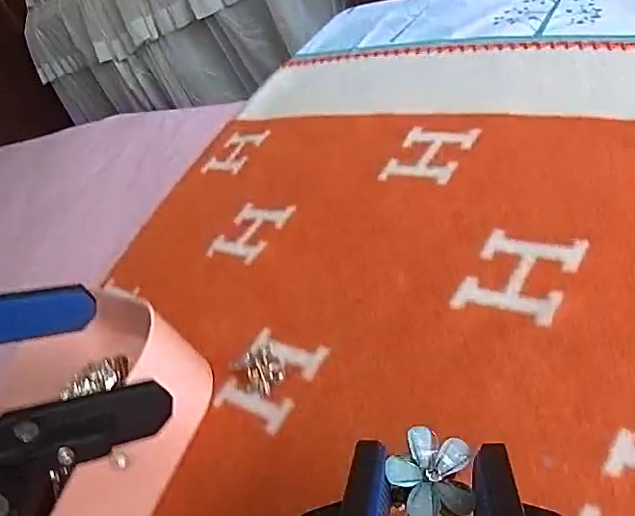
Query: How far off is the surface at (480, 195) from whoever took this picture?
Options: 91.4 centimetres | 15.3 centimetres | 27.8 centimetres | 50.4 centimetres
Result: 27.8 centimetres
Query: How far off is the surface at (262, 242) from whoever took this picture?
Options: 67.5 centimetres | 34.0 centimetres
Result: 34.0 centimetres
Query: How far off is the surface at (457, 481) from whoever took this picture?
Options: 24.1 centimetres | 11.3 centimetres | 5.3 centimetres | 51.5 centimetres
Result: 11.3 centimetres
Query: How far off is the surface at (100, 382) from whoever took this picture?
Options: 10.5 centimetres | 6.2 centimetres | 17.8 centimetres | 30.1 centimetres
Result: 30.1 centimetres
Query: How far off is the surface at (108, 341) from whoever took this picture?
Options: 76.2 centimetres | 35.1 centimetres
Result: 35.1 centimetres
